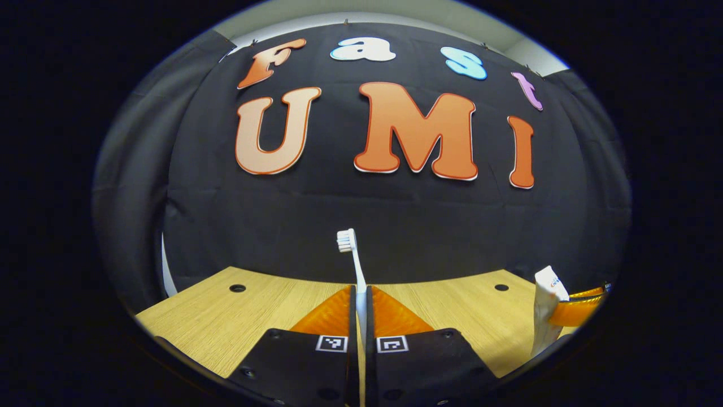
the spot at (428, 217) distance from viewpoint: 50 centimeters.
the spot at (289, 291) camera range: 47 centimeters.
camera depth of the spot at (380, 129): 44 centimeters.
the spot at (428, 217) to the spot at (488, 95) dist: 58 centimeters.
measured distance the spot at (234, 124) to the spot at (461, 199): 80 centimeters.
